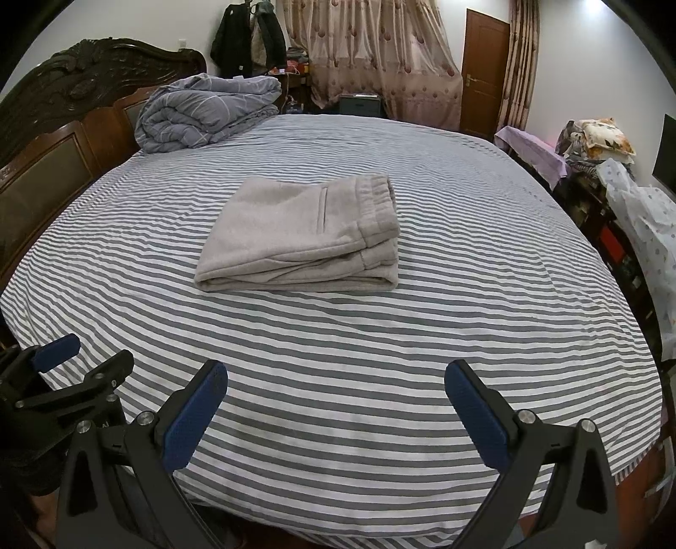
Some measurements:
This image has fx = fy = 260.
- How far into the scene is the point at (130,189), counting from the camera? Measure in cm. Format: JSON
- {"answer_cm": 58.9}
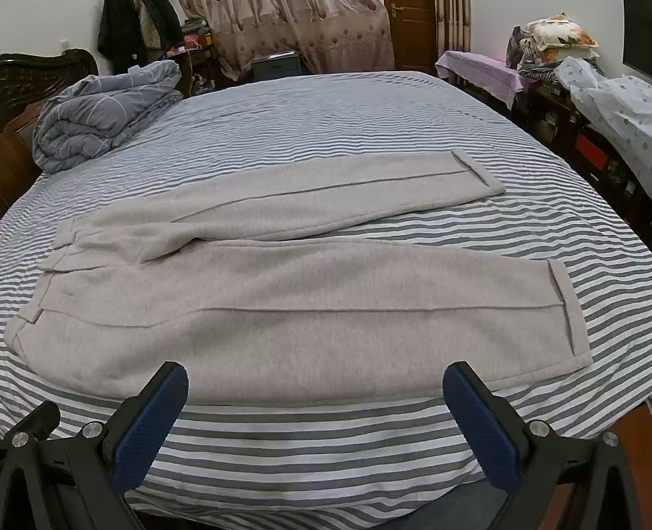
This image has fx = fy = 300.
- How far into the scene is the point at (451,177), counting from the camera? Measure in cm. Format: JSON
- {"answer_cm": 47.9}
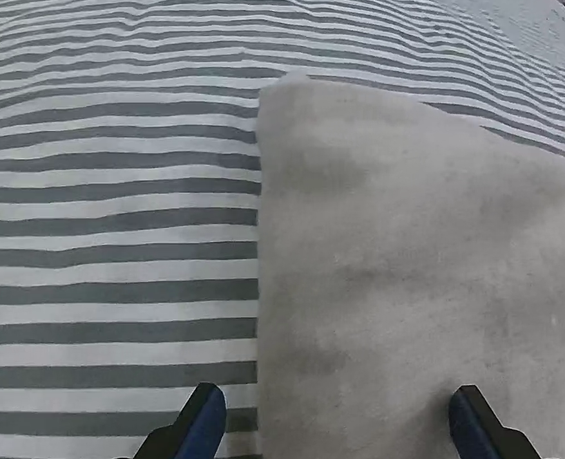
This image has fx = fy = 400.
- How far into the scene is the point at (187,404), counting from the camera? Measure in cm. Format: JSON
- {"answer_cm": 9.6}
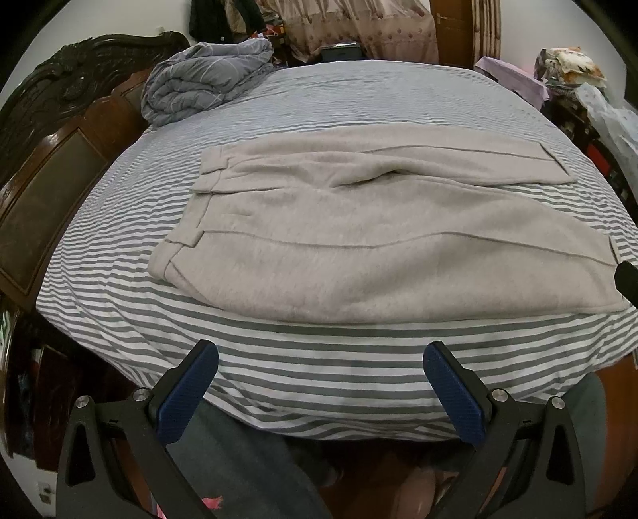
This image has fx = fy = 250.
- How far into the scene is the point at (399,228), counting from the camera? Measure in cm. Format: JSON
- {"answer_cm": 29.0}
